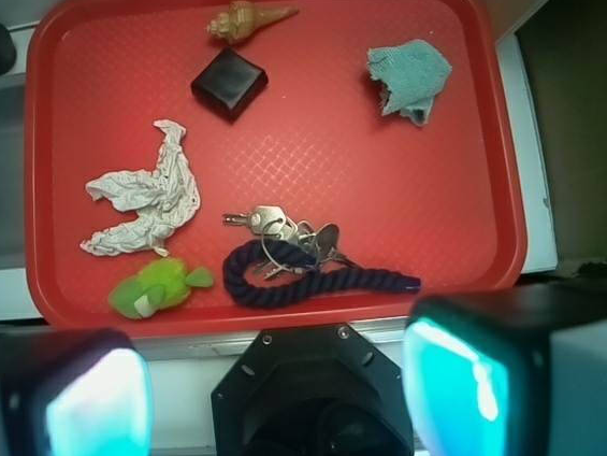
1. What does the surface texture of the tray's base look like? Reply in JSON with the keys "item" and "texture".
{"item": "tray", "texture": "embossed crisscross pattern"}
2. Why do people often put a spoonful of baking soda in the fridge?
It helps absorb unpleasant smells.
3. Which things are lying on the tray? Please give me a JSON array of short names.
["spiral shell", "black square object", "teal cloth", "crumpled white cloth", "green toy", "keys on a ring", "dark twisted rope"]
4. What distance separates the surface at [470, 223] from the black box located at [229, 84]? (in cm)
23.0 cm
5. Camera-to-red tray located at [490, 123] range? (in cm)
Close to 30.6 cm.
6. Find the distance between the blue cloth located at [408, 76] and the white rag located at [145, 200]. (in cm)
Around 22.5 cm.
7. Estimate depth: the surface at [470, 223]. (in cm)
It's about 30.5 cm away.
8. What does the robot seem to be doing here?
Picking or sorting small objects
